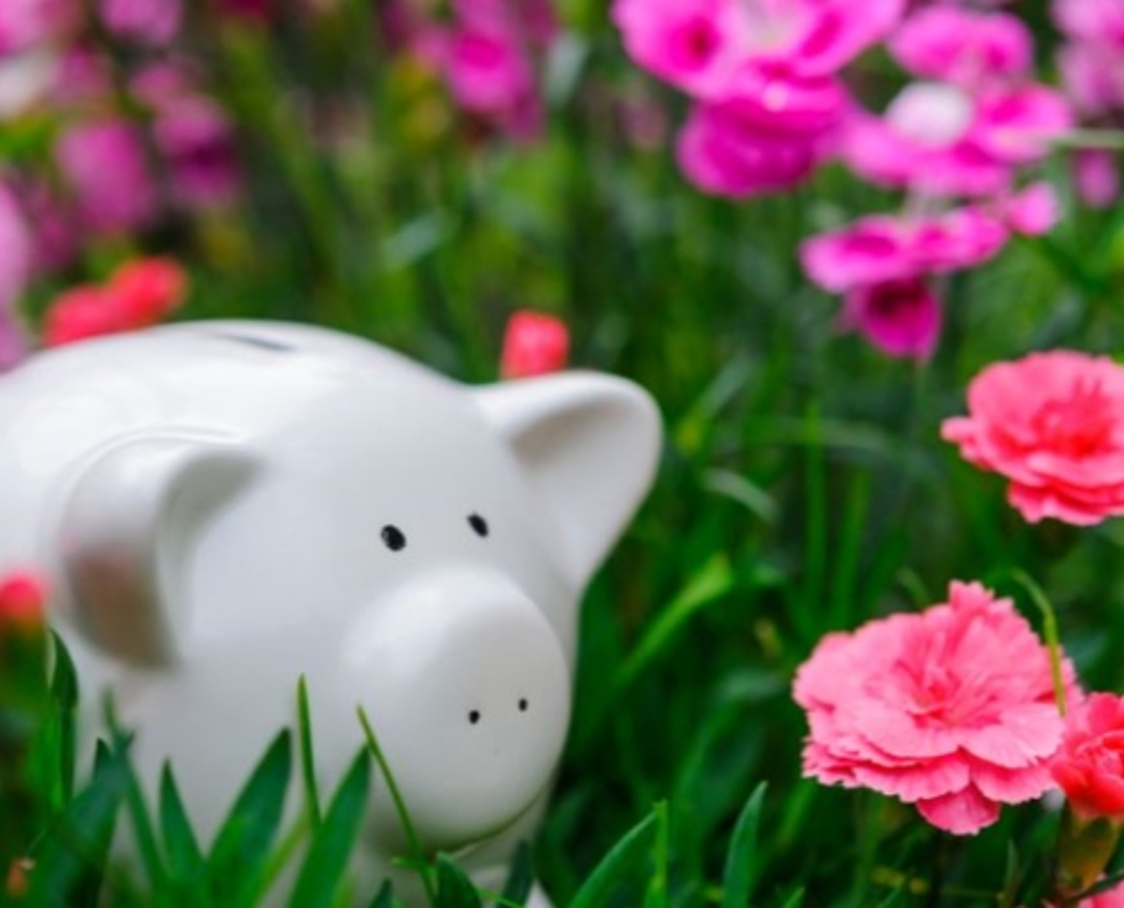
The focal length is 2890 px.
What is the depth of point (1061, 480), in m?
0.46
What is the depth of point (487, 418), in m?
0.50
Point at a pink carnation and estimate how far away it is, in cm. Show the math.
Position in the image: (936, 709)
Opposite edges: (798, 702), (1059, 716)
Size in pixels = √((1059 - 798)² + (716 - 702)²) = 261 px
True size ≈ 3.9 cm
Distance = focal length × true size / size in pixels = 2890 × 3.9 / 261 = 43.2 cm
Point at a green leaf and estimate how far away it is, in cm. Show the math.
Position in the image: (64, 716)
Opposite edges: (55, 634), (66, 802)
Size in pixels = √((66 - 55)² + (802 - 634)²) = 168 px
True size ≈ 2.5 cm
Distance = focal length × true size / size in pixels = 2890 × 2.5 / 168 = 43.0 cm
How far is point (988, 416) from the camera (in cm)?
46.8
